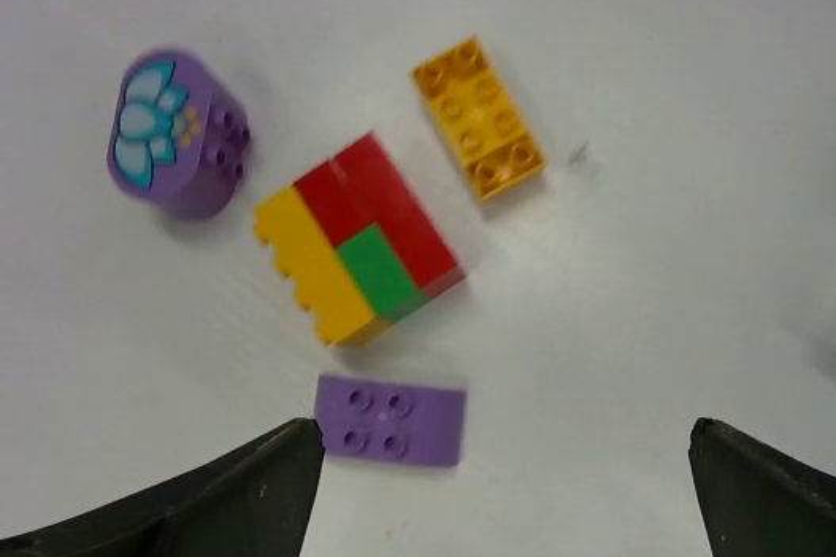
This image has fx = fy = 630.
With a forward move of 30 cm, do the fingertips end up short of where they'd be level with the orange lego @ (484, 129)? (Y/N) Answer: N
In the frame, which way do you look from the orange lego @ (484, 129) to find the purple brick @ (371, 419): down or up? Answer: down
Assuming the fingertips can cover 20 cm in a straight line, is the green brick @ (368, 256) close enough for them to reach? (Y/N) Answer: Y
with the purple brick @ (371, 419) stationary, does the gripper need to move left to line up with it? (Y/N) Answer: Y
